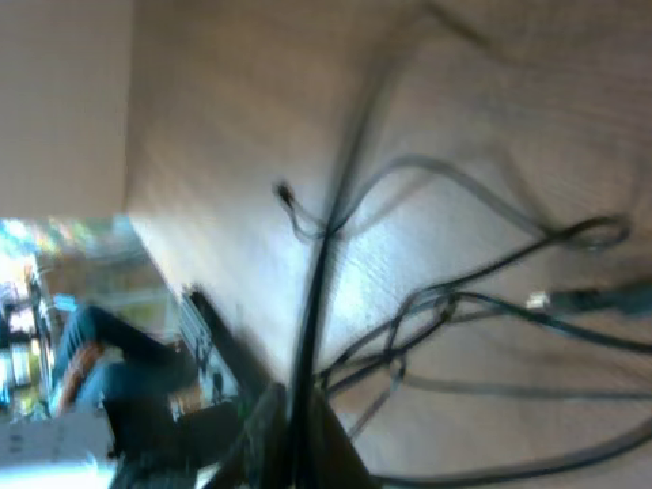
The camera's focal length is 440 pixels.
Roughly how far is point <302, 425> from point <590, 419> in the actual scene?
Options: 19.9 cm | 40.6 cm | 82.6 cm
19.9 cm
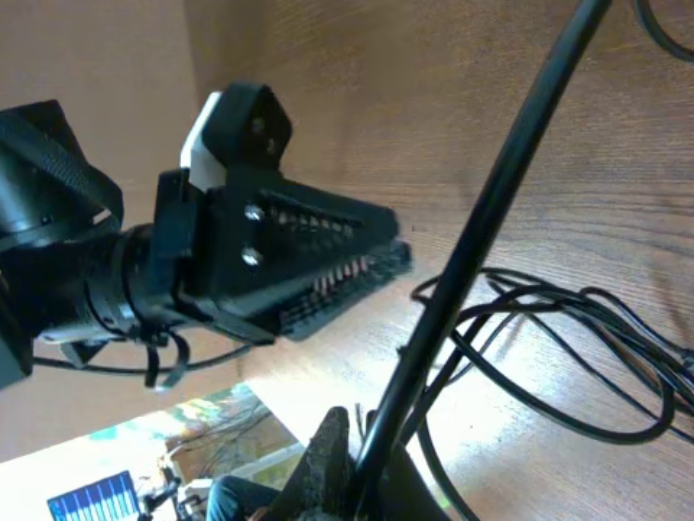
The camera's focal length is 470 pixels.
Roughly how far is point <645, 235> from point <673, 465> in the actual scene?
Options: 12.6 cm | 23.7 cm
12.6 cm
